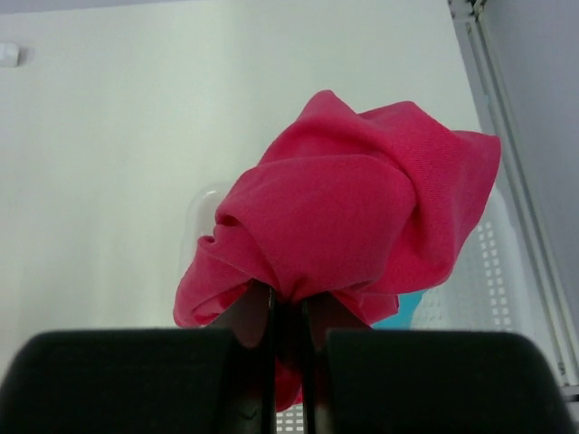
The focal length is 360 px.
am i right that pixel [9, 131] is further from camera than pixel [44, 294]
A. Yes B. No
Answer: A
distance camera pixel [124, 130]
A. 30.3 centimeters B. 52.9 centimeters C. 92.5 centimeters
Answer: B
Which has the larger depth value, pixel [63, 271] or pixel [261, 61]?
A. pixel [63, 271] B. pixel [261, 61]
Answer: B
